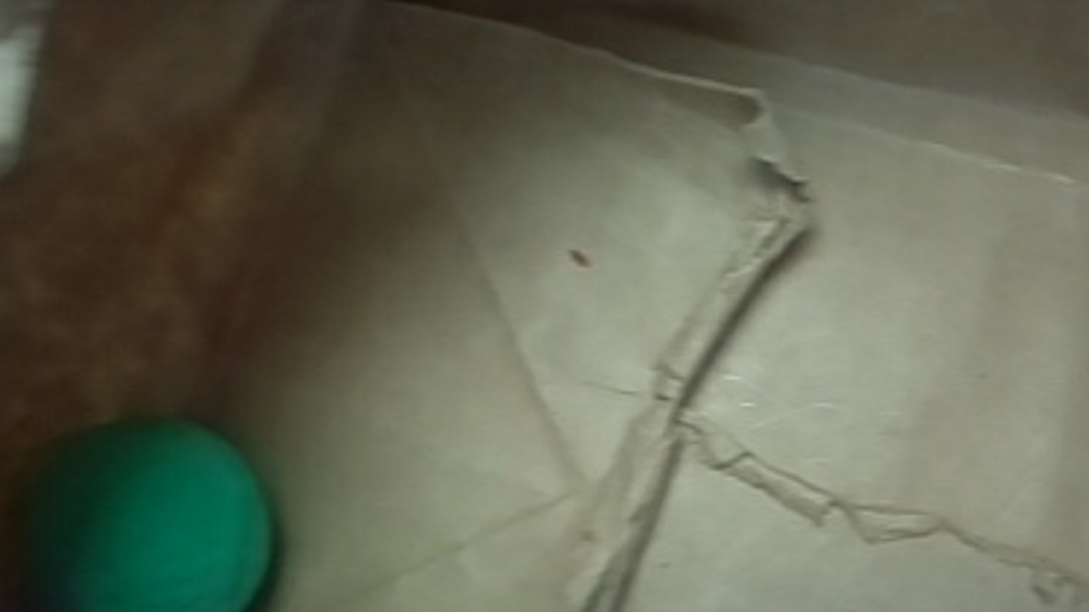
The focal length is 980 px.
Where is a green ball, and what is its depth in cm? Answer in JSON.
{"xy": [148, 513], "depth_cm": 15.0}
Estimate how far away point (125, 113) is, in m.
0.153
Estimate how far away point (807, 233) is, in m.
0.159
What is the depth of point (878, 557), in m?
0.150
